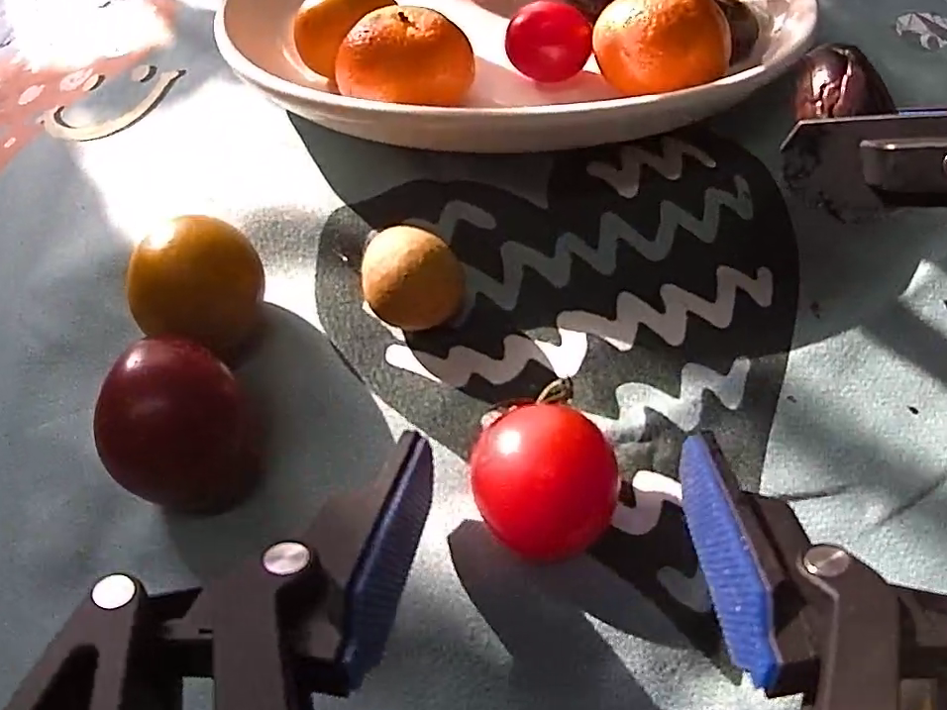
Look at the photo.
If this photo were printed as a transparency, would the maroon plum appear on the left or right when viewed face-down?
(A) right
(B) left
(A) right

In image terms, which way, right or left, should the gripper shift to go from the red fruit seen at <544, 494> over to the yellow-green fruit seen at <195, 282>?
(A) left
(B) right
(A) left

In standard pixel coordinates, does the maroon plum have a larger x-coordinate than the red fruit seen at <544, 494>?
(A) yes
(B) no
(B) no

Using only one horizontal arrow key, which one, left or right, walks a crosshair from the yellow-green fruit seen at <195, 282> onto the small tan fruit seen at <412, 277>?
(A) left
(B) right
(B) right

